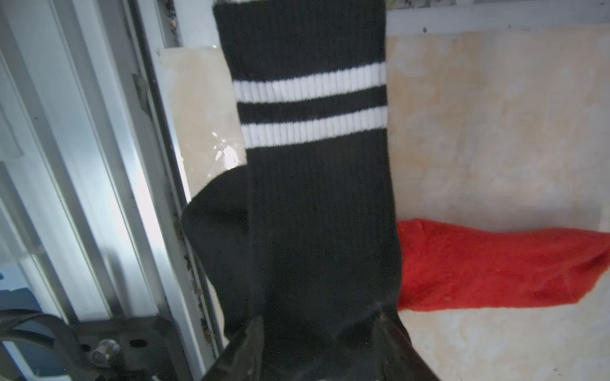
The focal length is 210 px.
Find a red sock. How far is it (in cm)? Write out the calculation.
Position in the image: (467, 267)
Edges: (504, 233), (504, 306)
Size in the image = 306 − 233 = 73 px
Actual size ≈ 4.2 cm
Depth = focal length × actual size / size in the image = 210 × 4.2 / 73 = 12.1 cm
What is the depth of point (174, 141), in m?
0.109
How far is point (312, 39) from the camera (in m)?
0.094
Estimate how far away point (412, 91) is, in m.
0.104
